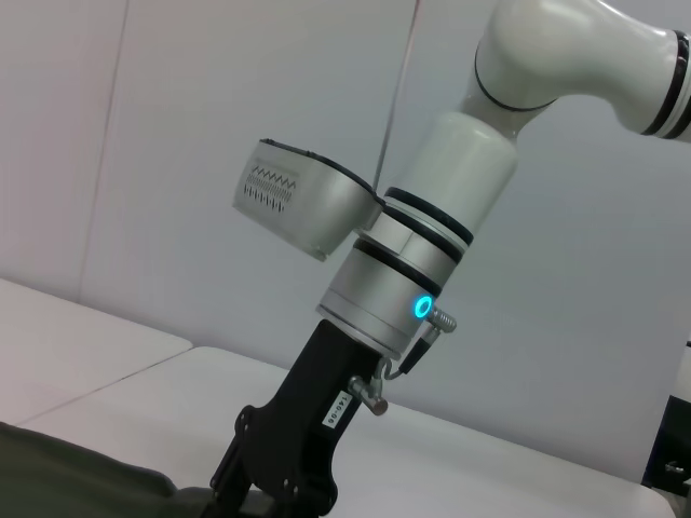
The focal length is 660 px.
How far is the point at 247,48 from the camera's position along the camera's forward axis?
811mm

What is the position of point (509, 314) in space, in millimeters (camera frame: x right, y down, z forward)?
(200, 61, 776)

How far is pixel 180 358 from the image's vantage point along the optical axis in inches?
31.60

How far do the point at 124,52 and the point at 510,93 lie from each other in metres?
0.61

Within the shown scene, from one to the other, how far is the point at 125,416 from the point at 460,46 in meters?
0.53

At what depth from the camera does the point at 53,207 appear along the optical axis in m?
0.92

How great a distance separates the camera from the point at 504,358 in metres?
0.78

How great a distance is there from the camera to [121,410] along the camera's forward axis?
2.072 ft

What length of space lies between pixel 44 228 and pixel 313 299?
15.80 inches

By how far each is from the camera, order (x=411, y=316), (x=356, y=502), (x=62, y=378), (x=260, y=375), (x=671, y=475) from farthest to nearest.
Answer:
(x=671, y=475), (x=260, y=375), (x=62, y=378), (x=356, y=502), (x=411, y=316)

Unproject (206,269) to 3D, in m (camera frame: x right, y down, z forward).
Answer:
(-0.173, 0.009, 0.865)

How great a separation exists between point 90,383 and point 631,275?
594mm

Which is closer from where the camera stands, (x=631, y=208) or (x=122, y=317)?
(x=631, y=208)

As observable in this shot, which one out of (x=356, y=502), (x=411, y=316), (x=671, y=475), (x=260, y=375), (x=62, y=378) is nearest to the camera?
(x=411, y=316)

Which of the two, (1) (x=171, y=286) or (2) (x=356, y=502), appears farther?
(1) (x=171, y=286)

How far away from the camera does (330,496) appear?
411mm

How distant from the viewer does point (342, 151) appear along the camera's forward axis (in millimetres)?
797

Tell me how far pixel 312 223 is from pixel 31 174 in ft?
2.25

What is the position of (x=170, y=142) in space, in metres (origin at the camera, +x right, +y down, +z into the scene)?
(-0.217, -0.155, 0.853)

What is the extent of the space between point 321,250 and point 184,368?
44.9 centimetres

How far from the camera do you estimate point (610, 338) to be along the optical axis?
754 millimetres

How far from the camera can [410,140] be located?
0.78 meters
